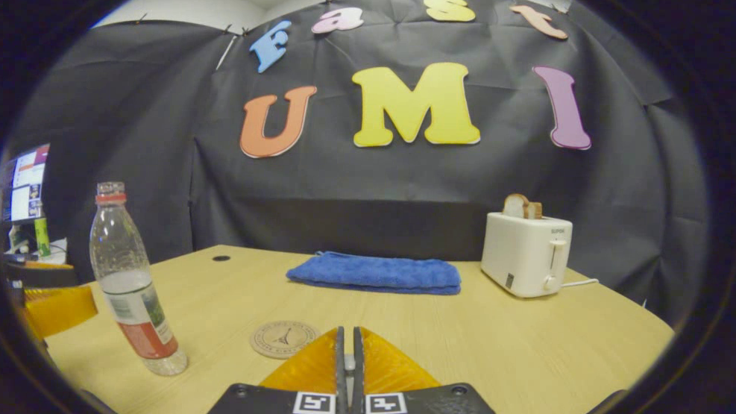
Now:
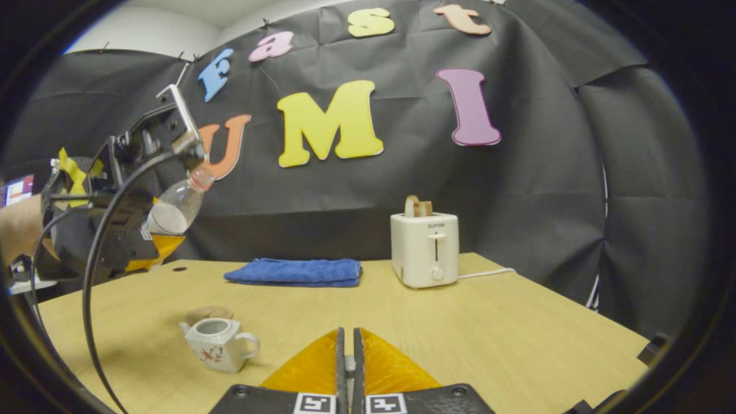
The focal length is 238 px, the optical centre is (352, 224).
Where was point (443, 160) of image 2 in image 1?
[538, 160]
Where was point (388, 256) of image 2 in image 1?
[476, 257]
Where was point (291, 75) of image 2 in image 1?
[366, 49]
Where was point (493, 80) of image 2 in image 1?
[580, 84]
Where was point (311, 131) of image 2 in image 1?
[395, 109]
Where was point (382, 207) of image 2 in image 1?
[476, 204]
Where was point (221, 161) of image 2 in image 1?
[280, 135]
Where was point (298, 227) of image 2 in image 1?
[375, 218]
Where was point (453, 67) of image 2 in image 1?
[544, 65]
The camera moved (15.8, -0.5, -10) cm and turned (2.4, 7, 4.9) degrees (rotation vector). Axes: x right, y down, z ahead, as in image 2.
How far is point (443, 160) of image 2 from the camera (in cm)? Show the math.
In image 1: (538, 160)
Lens distortion: too large to triangulate
Depth by eye ~ 63.0 cm
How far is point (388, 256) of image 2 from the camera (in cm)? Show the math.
In image 1: (476, 257)
Lens distortion: too large to triangulate
Depth by eye ~ 72.8 cm
